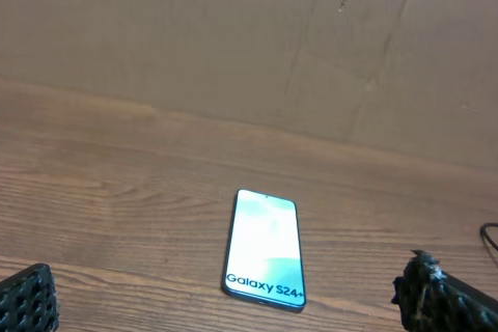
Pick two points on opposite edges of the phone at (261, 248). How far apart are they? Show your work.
True span ≈ 7.4 cm
Opposite edges: (228, 243), (301, 255)
Span in pixels = √((301 − 228)² + (255 − 243)²) = 74 px
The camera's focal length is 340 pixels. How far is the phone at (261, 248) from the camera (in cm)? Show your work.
Distance from the camera = focal length × true span ÷ span in pixels = 340 × 7.4 ÷ 74 = 34.0 cm
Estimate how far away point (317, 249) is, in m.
0.368
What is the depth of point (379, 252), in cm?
38.5
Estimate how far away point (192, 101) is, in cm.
58.3
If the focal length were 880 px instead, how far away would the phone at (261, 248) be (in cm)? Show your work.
Distance from the camera = focal length × true span ÷ span in pixels = 880 × 7.4 ÷ 74 = 88.0 cm
